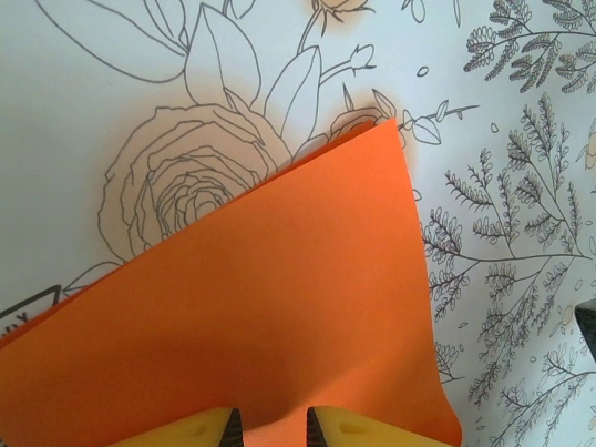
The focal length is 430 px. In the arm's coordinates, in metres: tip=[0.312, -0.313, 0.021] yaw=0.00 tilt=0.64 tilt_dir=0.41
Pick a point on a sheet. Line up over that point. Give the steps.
Sheet: pixel (239, 322)
Going straight down, the gripper lands at: (263, 416)
Error right in the picture: about -0.006 m
Error up in the picture: about 0.024 m
Picture right, in the arm's axes = (cos(yaw), sin(yaw)) = (cos(0.00), sin(0.00)) = (1.000, 0.000)
Picture up, in the arm's axes = (-sin(yaw), cos(yaw)) = (0.000, 1.000)
Move = error right * picture right + error up * picture up = -0.006 * (1.000, 0.000) + 0.024 * (0.000, 1.000) = (-0.006, 0.024) m
Goal = tip + move = (0.312, -0.313) + (-0.006, 0.024) = (0.306, -0.289) m
Distance to move = sqrt((-0.006)^2 + 0.024^2) = 0.025 m
Already lined up (within 0.02 m)? 0.025 >= 0.02, so no
